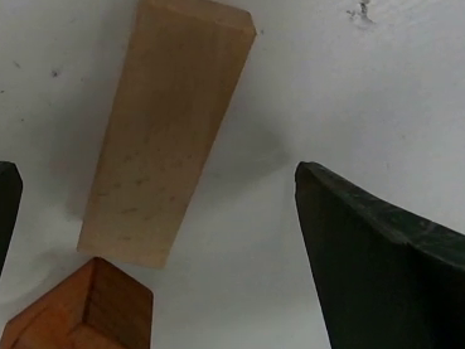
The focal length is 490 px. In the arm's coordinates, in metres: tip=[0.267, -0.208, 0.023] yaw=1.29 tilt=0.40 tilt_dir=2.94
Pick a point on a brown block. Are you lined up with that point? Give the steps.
Brown block: pixel (190, 42)
Where the gripper would land: (154, 171)
Offset right in the picture ~ 0.011 m
Offset up in the picture ~ 0.044 m
Picture right, in the arm's axes = (cos(yaw), sin(yaw)) = (cos(1.29), sin(1.29)) = (0.277, 0.961)
Picture up, in the arm's axes = (-sin(yaw), cos(yaw)) = (-0.961, 0.277)
Move = offset right * picture right + offset up * picture up = 0.011 * (0.277, 0.961) + 0.044 * (-0.961, 0.277) = (-0.039, 0.023) m
New position = tip + move = (0.267, -0.208) + (-0.039, 0.023) = (0.228, -0.185) m
Length of the move = sqrt((-0.039)**2 + 0.023**2) = 0.045 m
Lined up (within 0.02 m)? 0.045 >= 0.02, so no
